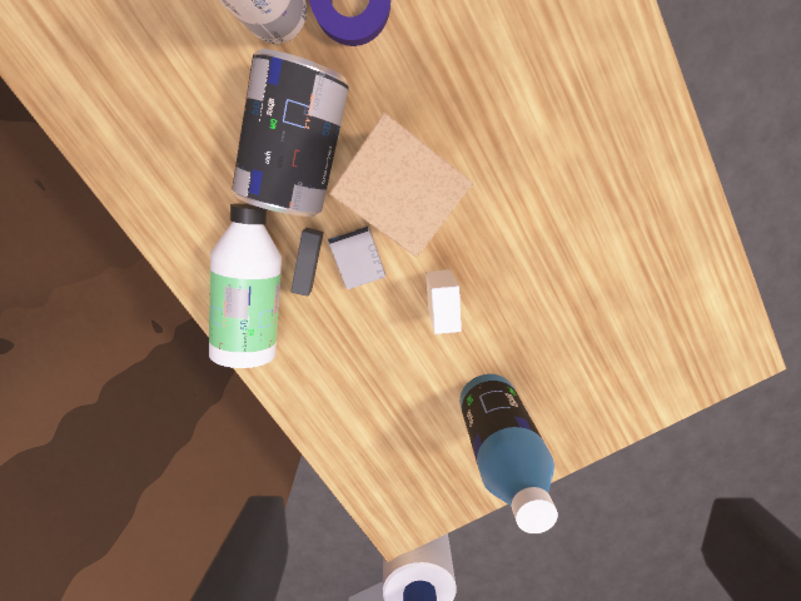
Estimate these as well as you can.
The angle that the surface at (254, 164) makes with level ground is 24°.
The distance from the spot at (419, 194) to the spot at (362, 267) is 16.3 cm.
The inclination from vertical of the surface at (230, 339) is 86°.
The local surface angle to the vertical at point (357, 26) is 90°.
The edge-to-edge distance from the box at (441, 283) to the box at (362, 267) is 3.9 cm.
